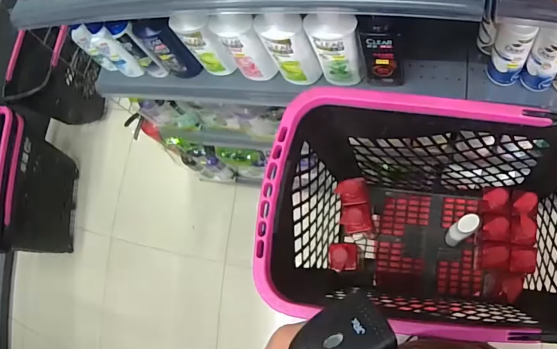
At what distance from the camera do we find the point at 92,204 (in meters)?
1.899

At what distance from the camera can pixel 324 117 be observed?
0.764 metres

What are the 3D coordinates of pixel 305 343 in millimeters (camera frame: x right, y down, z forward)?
(15, 140, 338)

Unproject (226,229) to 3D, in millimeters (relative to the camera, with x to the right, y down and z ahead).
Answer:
(-212, 218, 1686)

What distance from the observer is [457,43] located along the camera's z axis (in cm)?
75.4

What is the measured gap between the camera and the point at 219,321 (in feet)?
5.330

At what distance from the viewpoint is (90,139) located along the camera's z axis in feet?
6.510

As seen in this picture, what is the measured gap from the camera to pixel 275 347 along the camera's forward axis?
36.3 cm

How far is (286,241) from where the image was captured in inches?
29.40

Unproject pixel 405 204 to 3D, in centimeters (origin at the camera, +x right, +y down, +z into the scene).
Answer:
(32.1, 7.9, 105.5)

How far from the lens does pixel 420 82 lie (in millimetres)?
773

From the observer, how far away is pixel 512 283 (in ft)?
2.375
